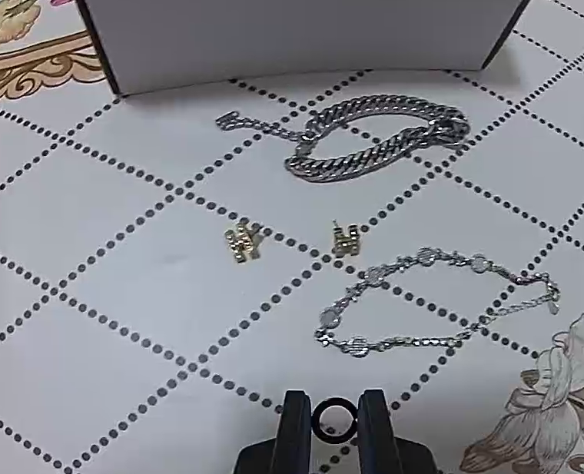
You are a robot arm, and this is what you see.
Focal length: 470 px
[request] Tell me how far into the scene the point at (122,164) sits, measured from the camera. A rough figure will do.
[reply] ~18 cm
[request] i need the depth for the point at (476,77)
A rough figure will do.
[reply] ~21 cm
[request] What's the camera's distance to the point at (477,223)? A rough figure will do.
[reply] ~18 cm
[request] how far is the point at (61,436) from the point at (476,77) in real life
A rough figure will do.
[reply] ~24 cm
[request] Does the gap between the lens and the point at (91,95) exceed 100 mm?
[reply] yes
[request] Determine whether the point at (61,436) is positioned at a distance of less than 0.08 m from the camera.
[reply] no
